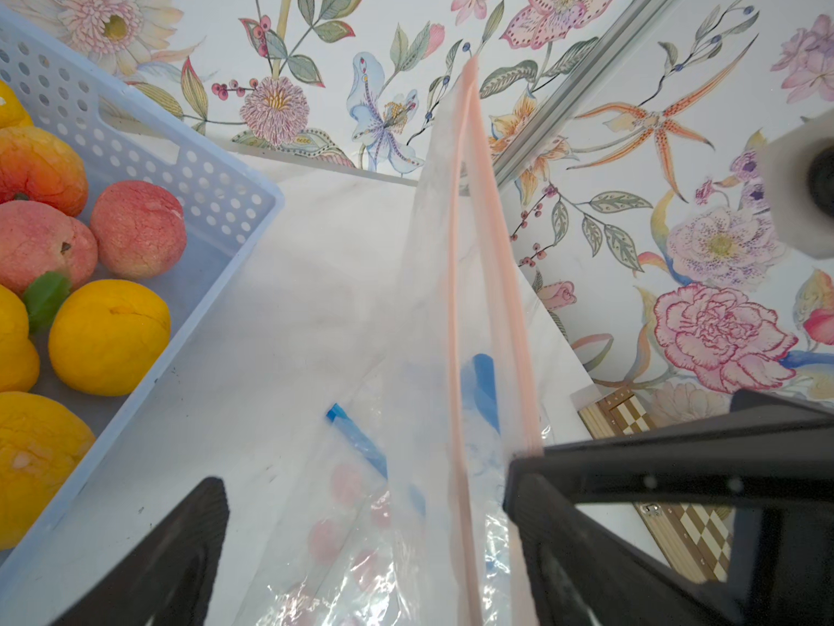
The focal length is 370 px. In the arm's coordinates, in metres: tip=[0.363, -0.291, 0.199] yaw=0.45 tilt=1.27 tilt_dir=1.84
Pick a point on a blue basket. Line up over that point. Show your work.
Blue basket: at (217, 198)
Going straight down, the gripper lands at: (214, 585)
Gap right in the image ≈ -0.078 m
Gap up in the image ≈ 0.239 m
Image right, in the arm's axes = (cos(yaw), sin(yaw)) = (cos(0.45), sin(0.45)) = (0.900, 0.435)
Image up, in the arm's axes = (-sin(yaw), cos(yaw)) = (-0.435, 0.900)
Move = gap right · image right + gap up · image up = -0.078 · (0.900, 0.435) + 0.239 · (-0.435, 0.900) = (-0.174, 0.181) m
New position = tip + move = (0.363, -0.291) + (-0.174, 0.181) = (0.189, -0.110) m
Distance to move = √((-0.174)² + 0.181²) = 0.251 m
Lined up already (within 0.02 m)? 0.251 ≥ 0.02, so no
